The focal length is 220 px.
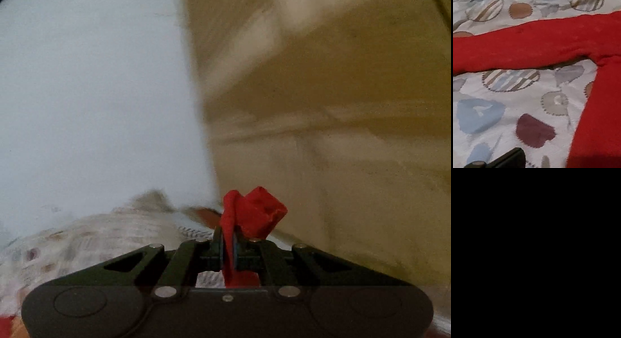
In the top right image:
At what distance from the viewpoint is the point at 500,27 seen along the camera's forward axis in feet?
1.434

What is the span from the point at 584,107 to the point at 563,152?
0.059m

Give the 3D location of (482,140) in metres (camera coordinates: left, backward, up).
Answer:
(0.064, -0.240, -0.062)

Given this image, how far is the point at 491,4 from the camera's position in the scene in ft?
1.512

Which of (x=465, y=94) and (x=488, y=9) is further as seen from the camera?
(x=488, y=9)

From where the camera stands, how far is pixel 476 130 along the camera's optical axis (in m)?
0.249

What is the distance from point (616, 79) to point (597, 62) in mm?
56

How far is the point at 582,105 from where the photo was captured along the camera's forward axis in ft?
0.830

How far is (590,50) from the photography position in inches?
12.69

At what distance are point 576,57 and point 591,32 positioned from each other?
56 millimetres

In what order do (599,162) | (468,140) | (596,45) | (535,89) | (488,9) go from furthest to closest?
(488,9) → (596,45) → (535,89) → (468,140) → (599,162)

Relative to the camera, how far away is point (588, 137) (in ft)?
0.685

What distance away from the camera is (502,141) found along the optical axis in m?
0.233

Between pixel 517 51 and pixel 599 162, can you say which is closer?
pixel 599 162

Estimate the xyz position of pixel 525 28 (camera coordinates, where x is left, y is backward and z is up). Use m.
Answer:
(0.025, -0.403, 0.102)

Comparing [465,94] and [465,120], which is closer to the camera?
[465,120]

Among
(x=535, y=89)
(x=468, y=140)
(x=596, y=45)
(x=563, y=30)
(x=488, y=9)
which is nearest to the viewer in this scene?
(x=468, y=140)

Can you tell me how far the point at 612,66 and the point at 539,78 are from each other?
0.102m

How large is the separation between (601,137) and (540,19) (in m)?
0.313

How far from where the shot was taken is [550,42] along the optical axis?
1.171ft

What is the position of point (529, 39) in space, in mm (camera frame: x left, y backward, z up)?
(14, -375, 75)

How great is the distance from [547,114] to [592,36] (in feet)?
0.538

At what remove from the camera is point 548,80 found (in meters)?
0.304
